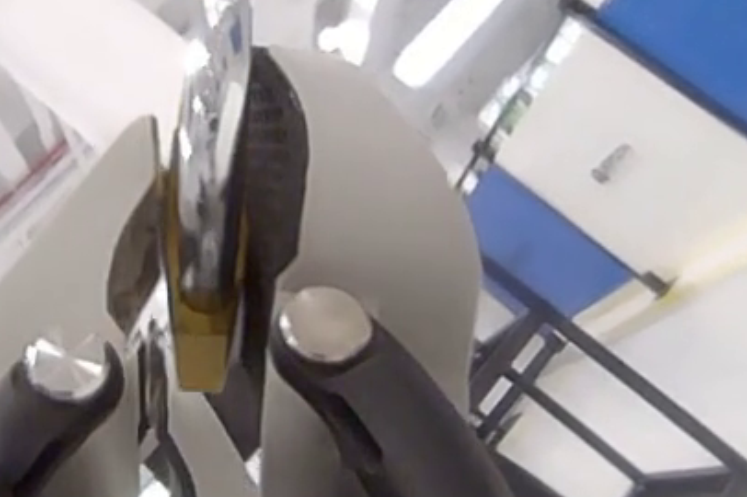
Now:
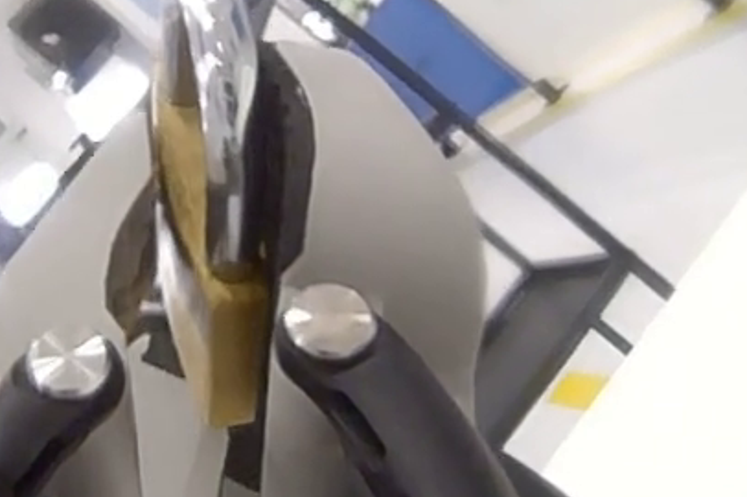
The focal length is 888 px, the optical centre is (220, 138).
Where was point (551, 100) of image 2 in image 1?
[658, 293]
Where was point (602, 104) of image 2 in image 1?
[714, 298]
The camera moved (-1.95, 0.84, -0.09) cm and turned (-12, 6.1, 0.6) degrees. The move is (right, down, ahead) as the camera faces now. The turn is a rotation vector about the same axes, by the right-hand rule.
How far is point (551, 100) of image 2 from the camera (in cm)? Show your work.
Same point in image 1: (658, 293)
Lens distortion: too large to triangulate
Depth by eye ≈ 416.9 cm
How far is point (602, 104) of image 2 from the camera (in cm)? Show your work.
Same point in image 1: (714, 298)
Lens distortion: too large to triangulate
Depth by eye ≈ 374.5 cm
